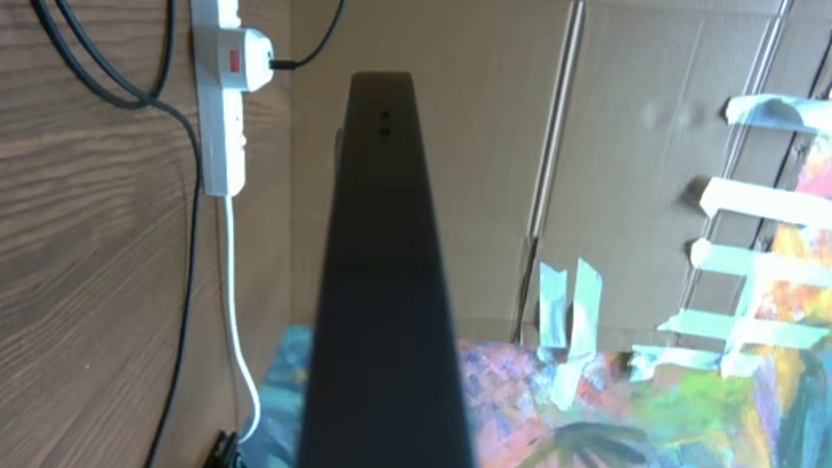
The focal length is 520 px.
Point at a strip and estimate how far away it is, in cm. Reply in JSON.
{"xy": [700, 323], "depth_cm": 99.8}
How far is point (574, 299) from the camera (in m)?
0.98
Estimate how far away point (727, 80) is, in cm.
82.6
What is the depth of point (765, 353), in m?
1.02
